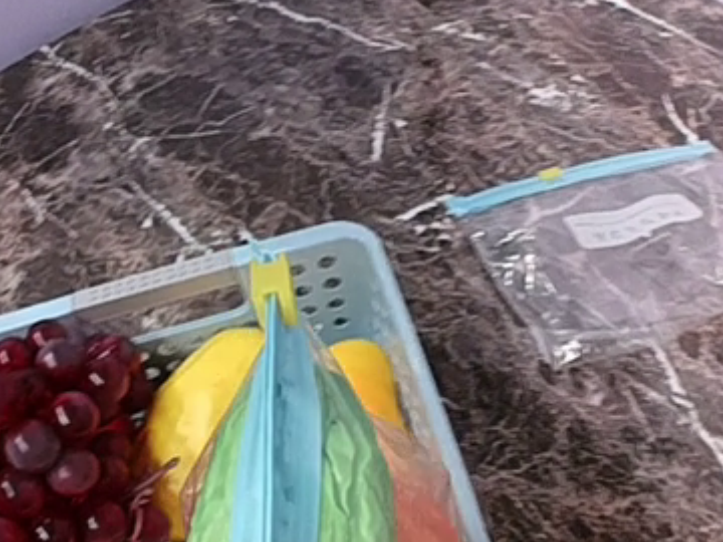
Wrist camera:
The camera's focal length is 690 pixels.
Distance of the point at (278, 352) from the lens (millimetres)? 125 millimetres
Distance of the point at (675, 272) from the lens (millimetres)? 365 millimetres
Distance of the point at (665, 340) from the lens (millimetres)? 357 millimetres
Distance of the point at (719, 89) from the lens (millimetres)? 480 millimetres
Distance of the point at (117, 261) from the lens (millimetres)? 424 millimetres
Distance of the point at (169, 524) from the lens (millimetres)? 258 millimetres
